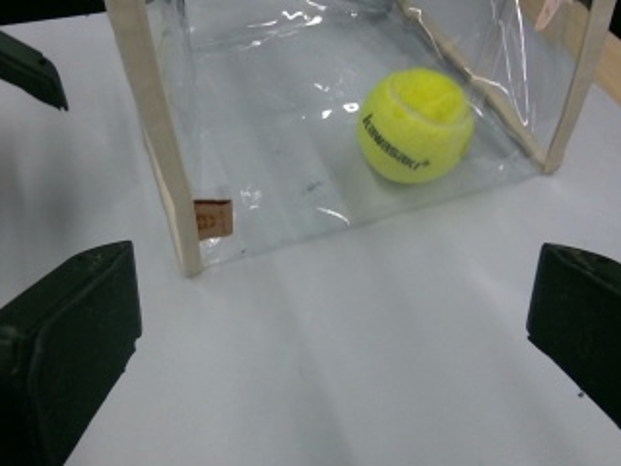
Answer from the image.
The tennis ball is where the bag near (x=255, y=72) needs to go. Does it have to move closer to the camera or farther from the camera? Closer
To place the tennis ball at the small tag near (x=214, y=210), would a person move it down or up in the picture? Down
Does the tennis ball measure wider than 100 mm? No
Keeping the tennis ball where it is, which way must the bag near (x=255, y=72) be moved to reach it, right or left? Right
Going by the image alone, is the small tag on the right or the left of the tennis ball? Left
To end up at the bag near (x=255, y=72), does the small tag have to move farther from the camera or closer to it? Farther
